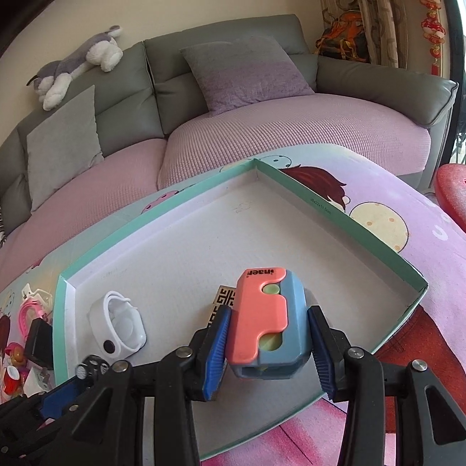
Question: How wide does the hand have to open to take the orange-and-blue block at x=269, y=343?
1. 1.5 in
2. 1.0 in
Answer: 1

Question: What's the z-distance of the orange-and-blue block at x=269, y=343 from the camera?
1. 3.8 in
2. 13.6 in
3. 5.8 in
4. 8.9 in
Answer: 1

